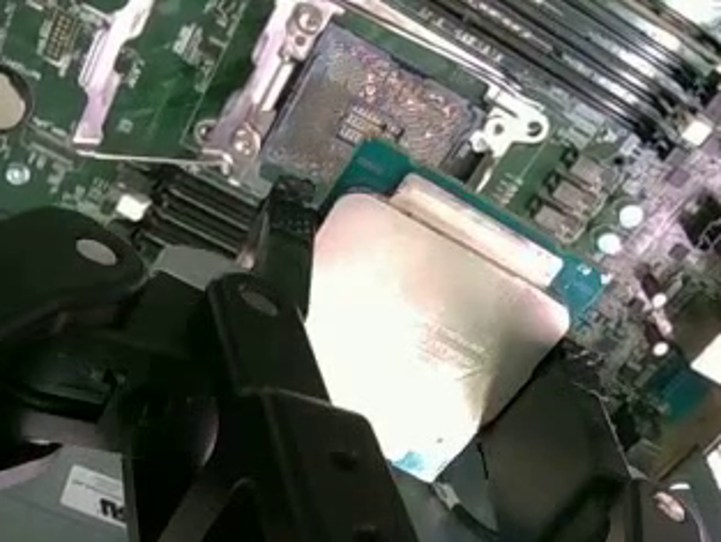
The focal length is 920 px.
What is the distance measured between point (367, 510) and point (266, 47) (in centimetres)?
23.3

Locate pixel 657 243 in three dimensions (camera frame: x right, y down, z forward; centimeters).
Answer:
(10.7, -0.9, 33.3)

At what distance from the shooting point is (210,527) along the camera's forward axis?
0.087 meters

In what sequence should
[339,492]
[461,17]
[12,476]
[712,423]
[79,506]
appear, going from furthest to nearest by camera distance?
[712,423], [461,17], [79,506], [12,476], [339,492]

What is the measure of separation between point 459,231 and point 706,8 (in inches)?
7.54

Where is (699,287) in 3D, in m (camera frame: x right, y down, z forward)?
(0.125, 0.006, 0.341)

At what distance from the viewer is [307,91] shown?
302 millimetres

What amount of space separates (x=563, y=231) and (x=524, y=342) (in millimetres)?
189

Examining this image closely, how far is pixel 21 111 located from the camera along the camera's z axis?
1.001 feet

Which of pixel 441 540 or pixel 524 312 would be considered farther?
pixel 441 540

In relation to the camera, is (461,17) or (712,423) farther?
(712,423)

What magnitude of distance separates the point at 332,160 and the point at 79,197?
0.300 ft

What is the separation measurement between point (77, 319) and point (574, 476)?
7.2 centimetres

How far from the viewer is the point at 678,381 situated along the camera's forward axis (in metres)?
0.353

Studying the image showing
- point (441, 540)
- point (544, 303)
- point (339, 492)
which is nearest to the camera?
point (339, 492)

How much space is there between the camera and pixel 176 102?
1.015ft

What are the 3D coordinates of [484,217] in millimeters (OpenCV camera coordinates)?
(19, -8, 140)

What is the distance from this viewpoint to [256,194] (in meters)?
0.324

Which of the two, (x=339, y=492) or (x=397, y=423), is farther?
(x=397, y=423)

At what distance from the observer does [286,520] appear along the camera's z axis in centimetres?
7.5

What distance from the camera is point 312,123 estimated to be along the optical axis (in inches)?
12.12

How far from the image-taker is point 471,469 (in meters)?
0.355

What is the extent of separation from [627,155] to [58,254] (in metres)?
0.253
